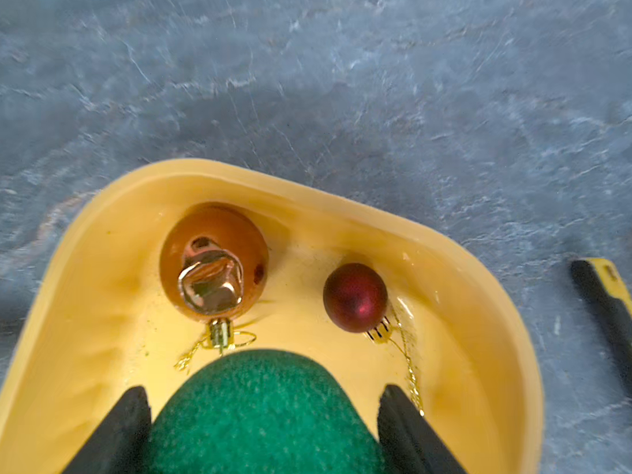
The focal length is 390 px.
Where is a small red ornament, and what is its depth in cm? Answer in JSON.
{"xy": [355, 298], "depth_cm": 16.1}
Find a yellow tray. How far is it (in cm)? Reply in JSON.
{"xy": [94, 282], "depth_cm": 15.5}
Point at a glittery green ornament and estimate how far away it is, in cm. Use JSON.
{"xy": [262, 450], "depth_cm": 6.9}
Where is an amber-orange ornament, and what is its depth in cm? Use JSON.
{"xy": [213, 263], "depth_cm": 15.2}
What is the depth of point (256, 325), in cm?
18.6
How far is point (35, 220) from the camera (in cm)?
21.2
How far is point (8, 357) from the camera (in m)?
0.199
